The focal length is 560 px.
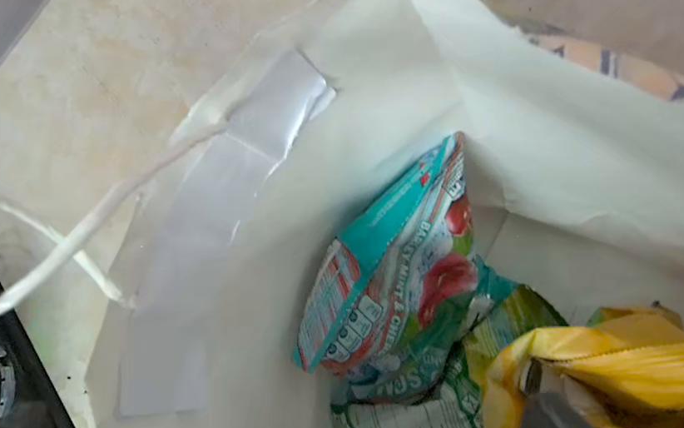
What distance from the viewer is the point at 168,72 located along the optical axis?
46.8cm

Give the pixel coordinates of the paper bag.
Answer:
(588, 117)

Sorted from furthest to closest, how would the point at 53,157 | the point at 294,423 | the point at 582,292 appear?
1. the point at 53,157
2. the point at 582,292
3. the point at 294,423

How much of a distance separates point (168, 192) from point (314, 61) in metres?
0.066

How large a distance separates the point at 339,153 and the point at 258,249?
0.172 ft

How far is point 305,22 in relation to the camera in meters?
0.177

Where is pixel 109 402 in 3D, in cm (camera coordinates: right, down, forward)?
(-7.1, 5.2, 17.5)

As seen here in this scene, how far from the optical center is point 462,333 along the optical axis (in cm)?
31.4

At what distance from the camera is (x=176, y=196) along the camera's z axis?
18.3cm

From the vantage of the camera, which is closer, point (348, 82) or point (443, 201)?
point (348, 82)

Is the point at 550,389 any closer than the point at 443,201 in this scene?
Yes

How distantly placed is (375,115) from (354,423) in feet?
0.512

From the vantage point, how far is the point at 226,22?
1.499 feet

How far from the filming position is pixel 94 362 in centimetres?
16.9

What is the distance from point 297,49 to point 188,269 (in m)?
0.082

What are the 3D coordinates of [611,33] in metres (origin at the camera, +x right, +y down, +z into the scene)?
(0.170, -0.110, 0.364)

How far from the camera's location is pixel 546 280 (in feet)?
1.164

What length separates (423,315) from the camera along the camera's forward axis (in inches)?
11.66
